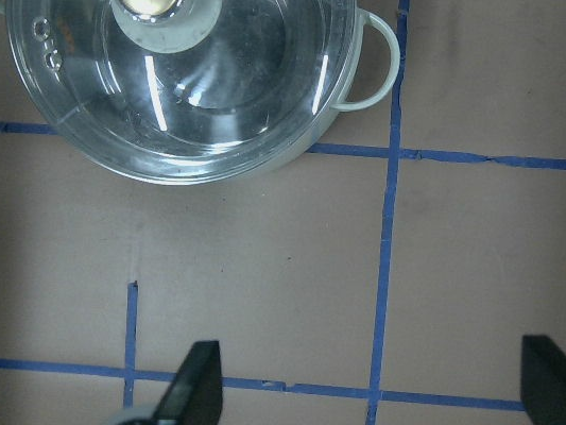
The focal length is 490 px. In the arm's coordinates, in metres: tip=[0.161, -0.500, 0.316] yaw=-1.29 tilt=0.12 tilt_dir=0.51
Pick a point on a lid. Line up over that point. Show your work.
Lid: at (182, 43)
Going straight down, the gripper lands at: (354, 230)
Offset right in the image ≈ -0.105 m
Offset up in the image ≈ 0.138 m
Image right, in the arm's axes = (cos(yaw), sin(yaw)) = (cos(-1.29), sin(-1.29)) = (0.277, -0.961)
Image up, in the arm's axes = (-sin(yaw), cos(yaw)) = (0.961, 0.277)
Move = offset right × image right + offset up × image up = -0.105 × (0.277, -0.961) + 0.138 × (0.961, 0.277) = (0.104, 0.139) m
Target = tip + move = (0.161, -0.500) + (0.104, 0.139) = (0.265, -0.361) m
Distance to move = √(0.104² + 0.139²) = 0.174 m
Lined up before moving (within 0.02 m)? 0.174 ≥ 0.02, so no
